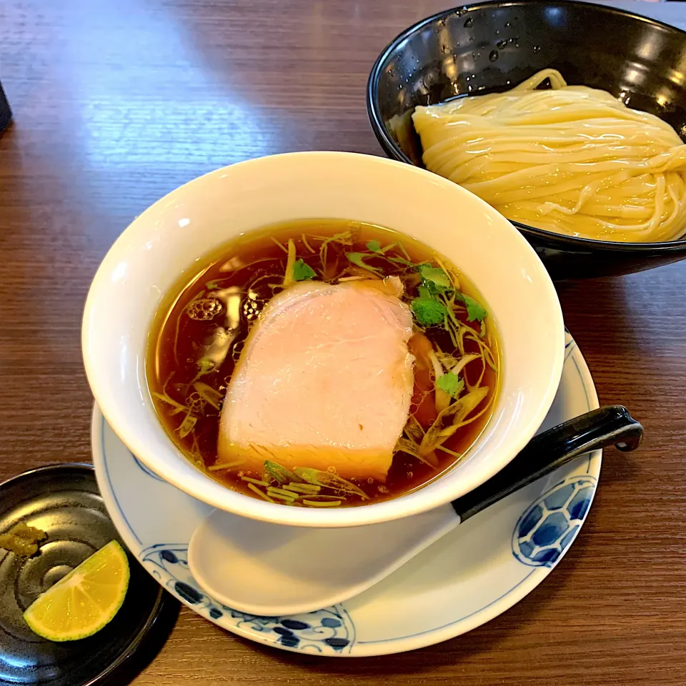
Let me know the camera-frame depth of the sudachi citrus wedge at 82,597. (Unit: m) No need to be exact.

0.32 m

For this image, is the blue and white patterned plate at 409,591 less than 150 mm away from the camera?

No

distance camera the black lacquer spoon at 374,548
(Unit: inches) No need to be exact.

13 in

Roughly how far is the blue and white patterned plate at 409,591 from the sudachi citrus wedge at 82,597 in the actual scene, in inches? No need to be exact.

5 in

